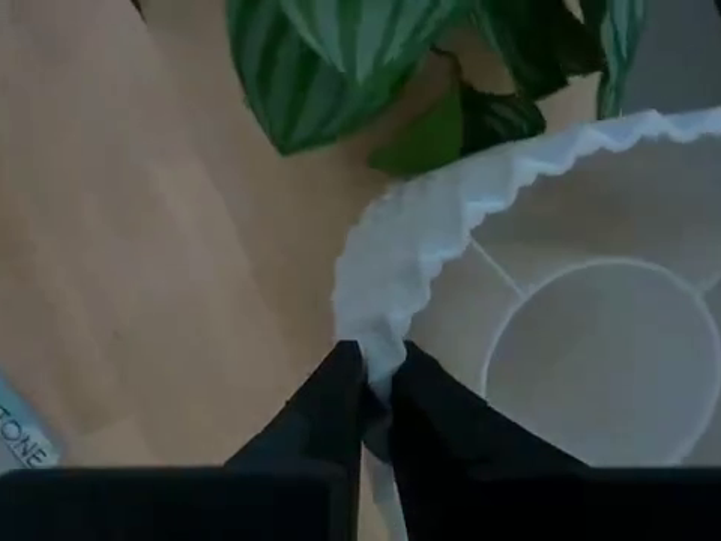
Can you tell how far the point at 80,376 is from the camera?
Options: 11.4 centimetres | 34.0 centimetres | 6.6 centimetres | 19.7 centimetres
34.0 centimetres
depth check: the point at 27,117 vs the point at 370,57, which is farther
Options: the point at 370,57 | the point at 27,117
the point at 27,117
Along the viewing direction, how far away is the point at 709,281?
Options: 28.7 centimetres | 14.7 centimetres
14.7 centimetres
